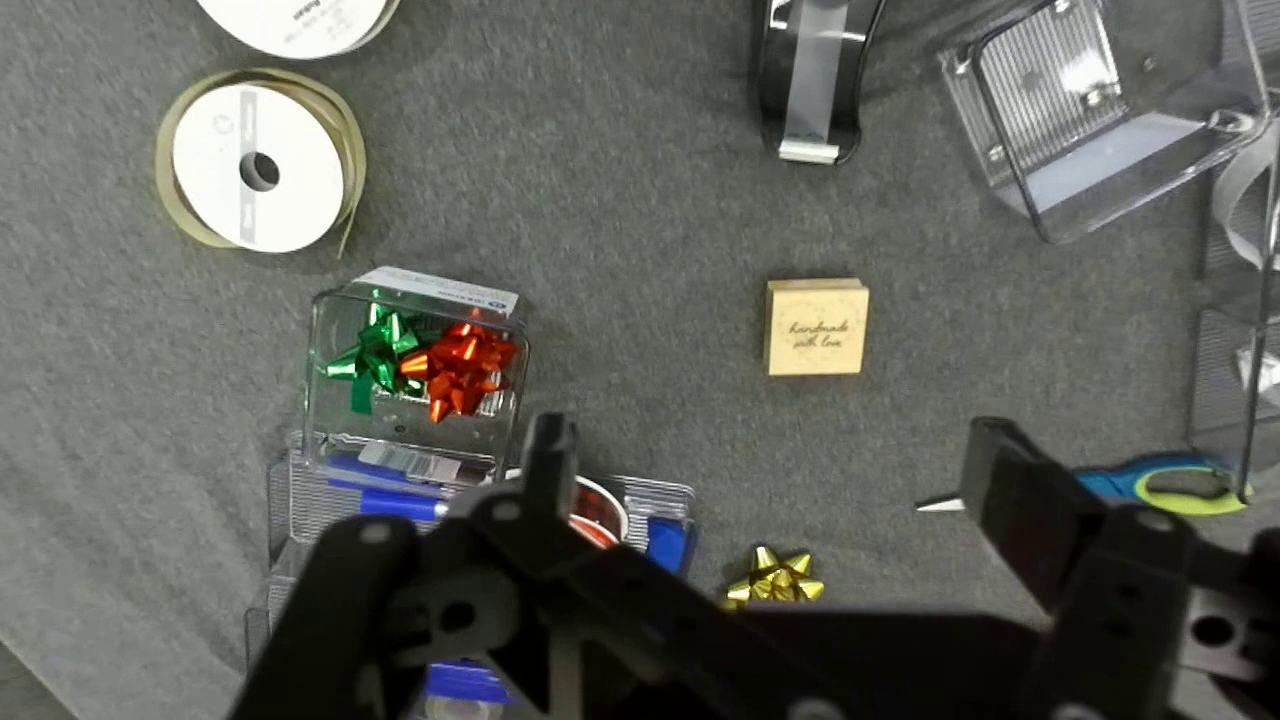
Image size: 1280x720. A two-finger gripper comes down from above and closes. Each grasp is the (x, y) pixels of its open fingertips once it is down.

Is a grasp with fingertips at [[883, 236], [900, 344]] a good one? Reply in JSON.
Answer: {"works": false, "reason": "misses"}

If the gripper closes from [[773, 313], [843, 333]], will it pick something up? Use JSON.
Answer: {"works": false, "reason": "too_narrow"}

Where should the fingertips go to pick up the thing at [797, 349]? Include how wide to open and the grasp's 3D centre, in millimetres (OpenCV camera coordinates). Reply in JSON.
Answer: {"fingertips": [[744, 321], [874, 319]], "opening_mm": 74, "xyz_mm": [97, -25, 419]}

